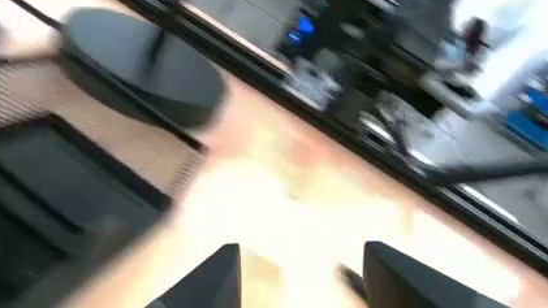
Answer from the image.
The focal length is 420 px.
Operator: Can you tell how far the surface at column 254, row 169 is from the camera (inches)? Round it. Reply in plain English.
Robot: Measured from the camera, the surface at column 254, row 169 is 14 inches away.
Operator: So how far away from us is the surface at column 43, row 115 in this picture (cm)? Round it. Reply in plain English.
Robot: The range from the camera to the surface at column 43, row 115 is 26 centimetres.
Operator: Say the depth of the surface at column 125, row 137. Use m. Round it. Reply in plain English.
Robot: From the lens, the surface at column 125, row 137 is about 0.29 metres away.
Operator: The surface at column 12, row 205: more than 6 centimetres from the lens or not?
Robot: Yep.
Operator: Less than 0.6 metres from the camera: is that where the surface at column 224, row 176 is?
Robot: Yep.
